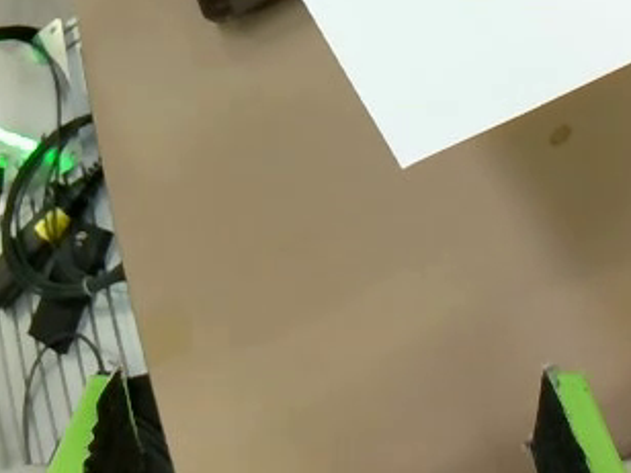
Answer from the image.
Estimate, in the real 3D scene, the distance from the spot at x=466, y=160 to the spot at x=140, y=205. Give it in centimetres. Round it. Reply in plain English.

The 3D distance between the spot at x=466, y=160 and the spot at x=140, y=205 comes to 28 cm.

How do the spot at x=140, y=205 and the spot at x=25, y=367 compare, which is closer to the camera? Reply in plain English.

In the comparison between the spot at x=140, y=205 and the spot at x=25, y=367, the closer to the camera is the spot at x=140, y=205.

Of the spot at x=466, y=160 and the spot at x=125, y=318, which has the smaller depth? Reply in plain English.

Measured from the camera, the closer of the spot at x=466, y=160 and the spot at x=125, y=318 is the spot at x=466, y=160.

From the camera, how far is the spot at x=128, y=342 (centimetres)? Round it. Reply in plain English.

In this image, the depth of the spot at x=128, y=342 is roughly 76 cm.

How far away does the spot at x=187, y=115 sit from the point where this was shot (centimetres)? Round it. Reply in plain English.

In camera coordinates, the spot at x=187, y=115 has a depth of 62 cm.

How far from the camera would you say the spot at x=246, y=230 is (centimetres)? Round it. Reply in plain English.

The distance from the camera to the spot at x=246, y=230 comes out to 56 cm.

